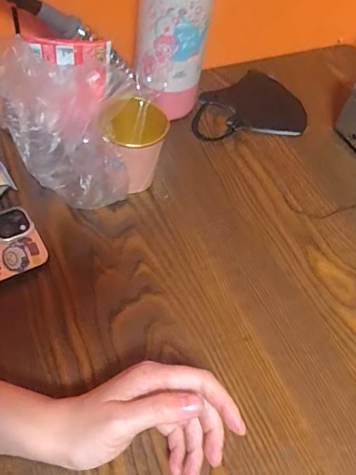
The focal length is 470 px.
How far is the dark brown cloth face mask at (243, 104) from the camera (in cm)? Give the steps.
Edge pixels: (191, 121), (307, 114)
Physical span ≈ 13.8 cm
Span in the image = sqrt((307 - 191)^2 + (121 - 114)^2) = 116 px
Depth = focal length * physical span / span in the image = 470 * 13.8 / 116 = 55.9 cm
